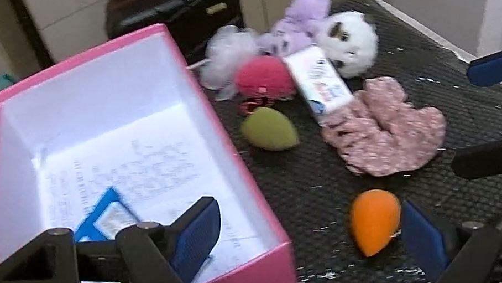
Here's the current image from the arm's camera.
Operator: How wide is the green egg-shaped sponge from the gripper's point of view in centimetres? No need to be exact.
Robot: About 5 cm.
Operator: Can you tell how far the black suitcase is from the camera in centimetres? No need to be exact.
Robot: About 98 cm.
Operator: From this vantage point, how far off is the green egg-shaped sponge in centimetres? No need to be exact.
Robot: About 39 cm.
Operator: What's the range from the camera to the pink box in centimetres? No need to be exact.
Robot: About 43 cm.
